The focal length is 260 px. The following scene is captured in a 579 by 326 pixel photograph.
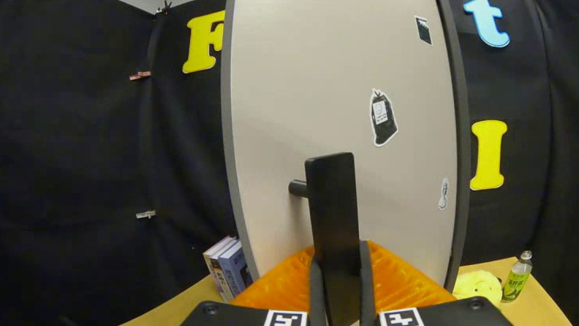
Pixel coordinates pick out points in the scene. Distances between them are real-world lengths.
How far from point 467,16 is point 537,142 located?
72.6cm

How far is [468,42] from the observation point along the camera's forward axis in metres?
0.73

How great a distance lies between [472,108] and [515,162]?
1.140 ft

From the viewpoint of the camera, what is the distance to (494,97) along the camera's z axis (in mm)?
748

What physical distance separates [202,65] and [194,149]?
408 millimetres

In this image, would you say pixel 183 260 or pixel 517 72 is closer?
pixel 517 72

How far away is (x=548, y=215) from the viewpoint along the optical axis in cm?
66.2

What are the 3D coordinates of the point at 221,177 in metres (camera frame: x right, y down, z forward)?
(-0.278, 0.074, 1.018)

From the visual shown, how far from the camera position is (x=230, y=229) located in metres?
1.04

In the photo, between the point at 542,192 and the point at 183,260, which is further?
the point at 183,260

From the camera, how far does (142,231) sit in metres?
0.99

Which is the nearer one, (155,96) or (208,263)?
(208,263)

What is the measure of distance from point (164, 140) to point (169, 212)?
37.4 centimetres

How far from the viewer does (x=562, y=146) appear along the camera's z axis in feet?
1.94

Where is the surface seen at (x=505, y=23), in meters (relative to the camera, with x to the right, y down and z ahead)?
(0.926, -0.690, 0.643)

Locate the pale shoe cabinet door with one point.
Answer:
(322, 76)

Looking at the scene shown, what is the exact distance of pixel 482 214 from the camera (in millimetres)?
838

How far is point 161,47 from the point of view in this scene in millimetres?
1017
